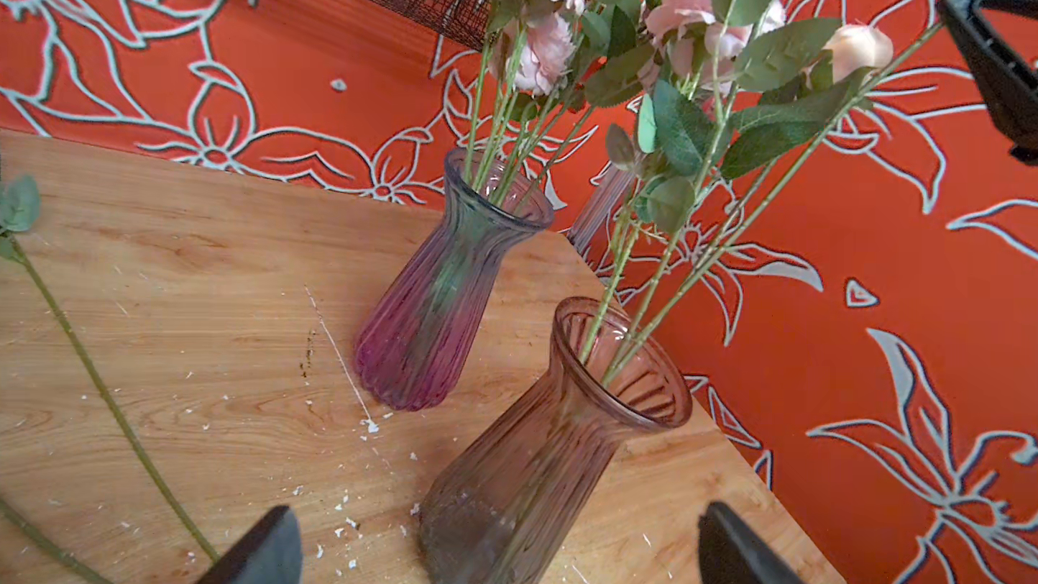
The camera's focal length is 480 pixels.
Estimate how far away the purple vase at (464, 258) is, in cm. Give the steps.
Real size ≈ 22.3 cm
Edge pixels: (392, 407), (505, 177)
Apparent size = sqrt((505 - 392)^2 + (407 - 177)^2) = 256 px
Distance from the camera = focal length * real size / apparent size = 480 * 22.3 / 256 = 41.8 cm
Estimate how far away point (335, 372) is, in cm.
45.6
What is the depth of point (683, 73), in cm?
30.5
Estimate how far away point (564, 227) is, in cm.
105.4
